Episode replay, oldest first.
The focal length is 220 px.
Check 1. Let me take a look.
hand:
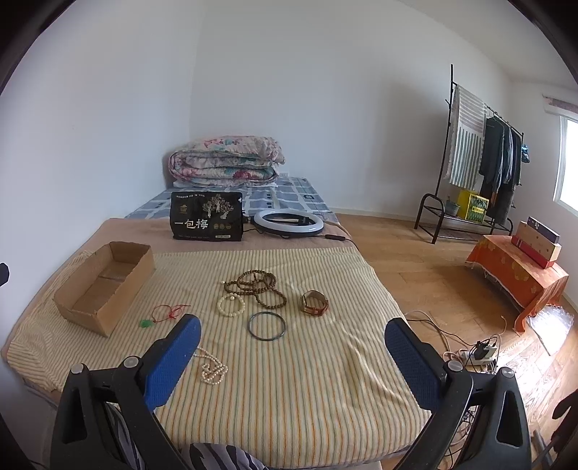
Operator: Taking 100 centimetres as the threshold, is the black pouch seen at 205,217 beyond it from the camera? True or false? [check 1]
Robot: False
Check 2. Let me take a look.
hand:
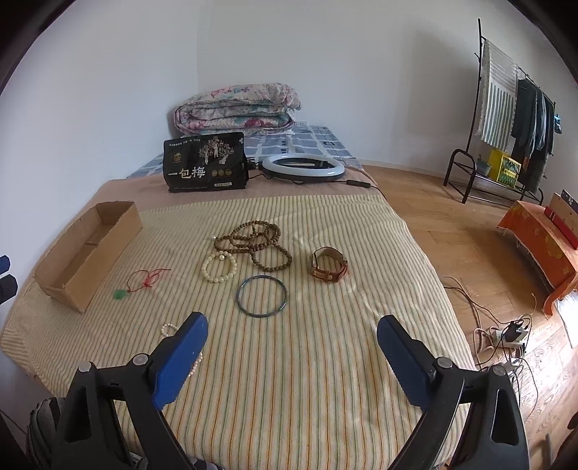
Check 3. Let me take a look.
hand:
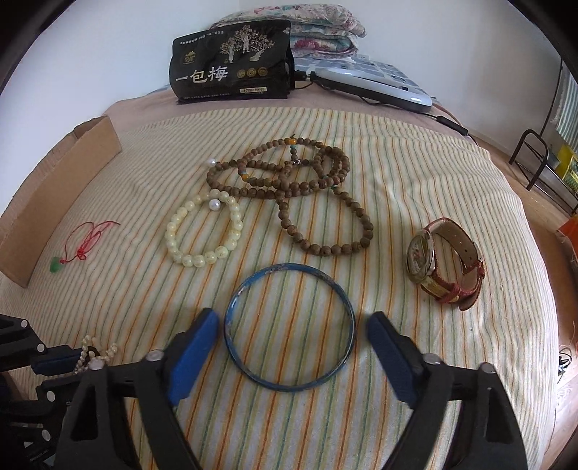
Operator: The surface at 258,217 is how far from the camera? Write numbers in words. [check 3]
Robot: Fifteen centimetres
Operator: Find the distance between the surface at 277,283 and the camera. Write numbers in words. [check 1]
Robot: Fifty centimetres
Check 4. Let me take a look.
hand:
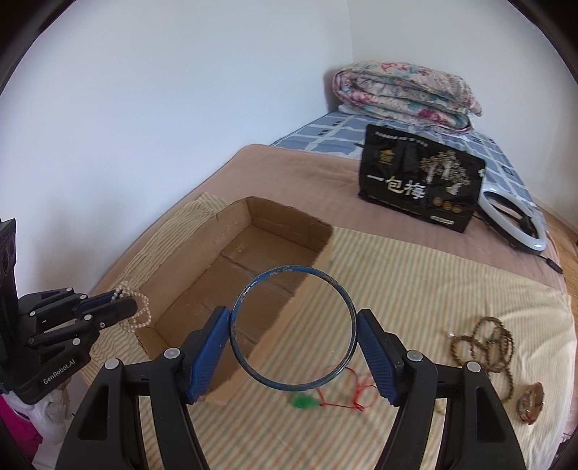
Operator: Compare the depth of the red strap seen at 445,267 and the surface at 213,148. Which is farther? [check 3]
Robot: The surface at 213,148
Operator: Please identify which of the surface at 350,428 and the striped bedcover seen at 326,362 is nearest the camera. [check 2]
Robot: The surface at 350,428
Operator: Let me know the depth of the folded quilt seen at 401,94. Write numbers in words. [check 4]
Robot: Seventy-five centimetres
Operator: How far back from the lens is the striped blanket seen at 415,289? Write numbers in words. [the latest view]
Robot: Twenty-seven centimetres
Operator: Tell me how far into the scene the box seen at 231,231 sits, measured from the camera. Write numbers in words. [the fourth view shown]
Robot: Thirty-five centimetres
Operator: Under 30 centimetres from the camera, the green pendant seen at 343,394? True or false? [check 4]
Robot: True
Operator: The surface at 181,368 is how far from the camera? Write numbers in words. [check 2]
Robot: Eight centimetres
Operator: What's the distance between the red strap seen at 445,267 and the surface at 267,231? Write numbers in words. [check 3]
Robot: Twelve centimetres
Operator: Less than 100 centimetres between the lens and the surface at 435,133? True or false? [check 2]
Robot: False
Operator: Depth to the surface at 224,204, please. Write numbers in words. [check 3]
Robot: Sixteen centimetres
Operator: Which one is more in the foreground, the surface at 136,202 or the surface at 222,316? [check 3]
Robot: The surface at 222,316
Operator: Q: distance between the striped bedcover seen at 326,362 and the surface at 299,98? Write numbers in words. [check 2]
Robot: One hundred seventy-three centimetres
